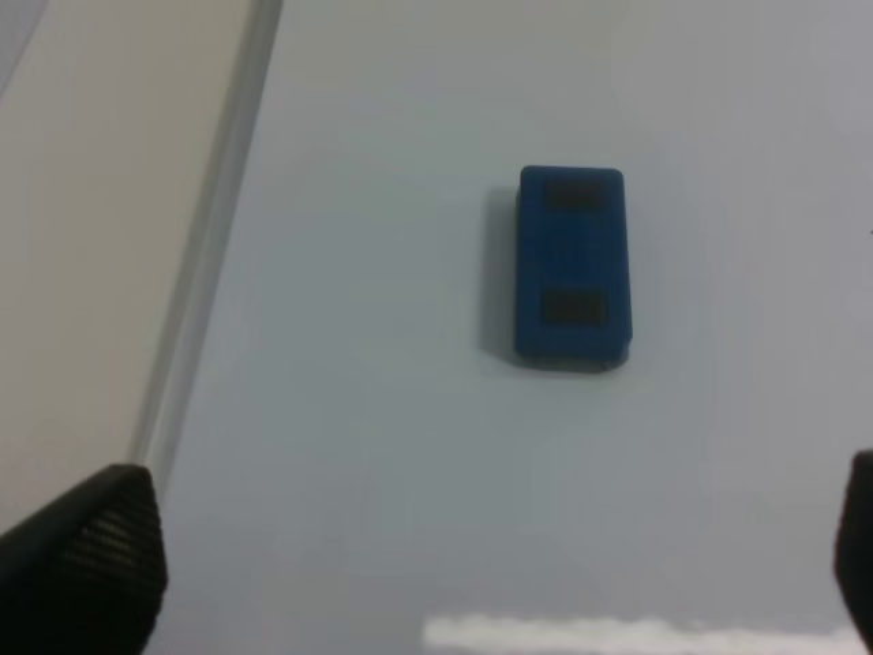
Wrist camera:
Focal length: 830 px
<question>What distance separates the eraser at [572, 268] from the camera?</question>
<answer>41.9 cm</answer>
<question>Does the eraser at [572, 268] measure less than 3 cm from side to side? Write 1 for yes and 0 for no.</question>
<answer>0</answer>
